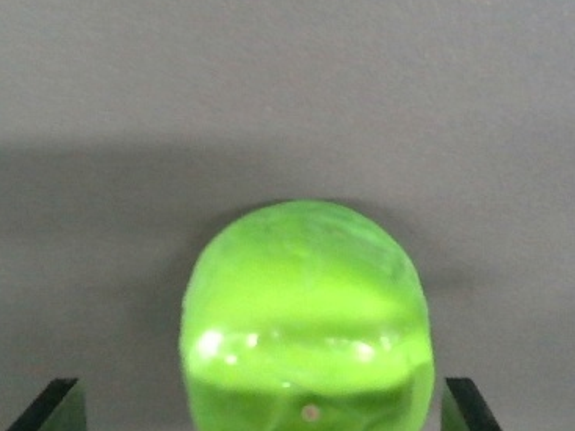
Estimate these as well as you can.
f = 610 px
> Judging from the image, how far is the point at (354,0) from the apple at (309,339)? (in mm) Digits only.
102
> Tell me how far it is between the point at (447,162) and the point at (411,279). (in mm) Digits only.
52
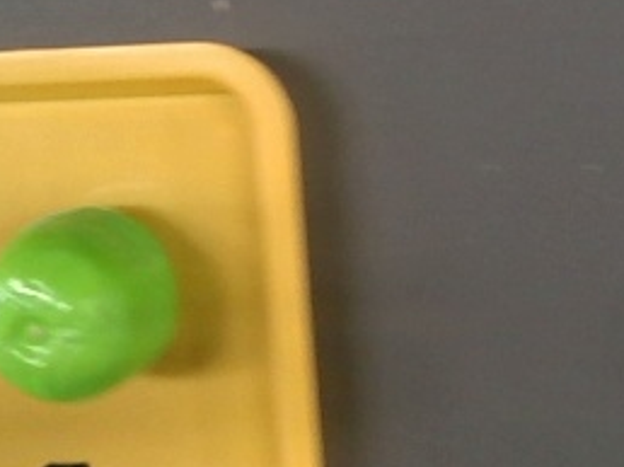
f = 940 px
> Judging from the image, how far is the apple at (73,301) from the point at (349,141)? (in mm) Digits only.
128
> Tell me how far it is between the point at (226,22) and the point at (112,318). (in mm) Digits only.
130
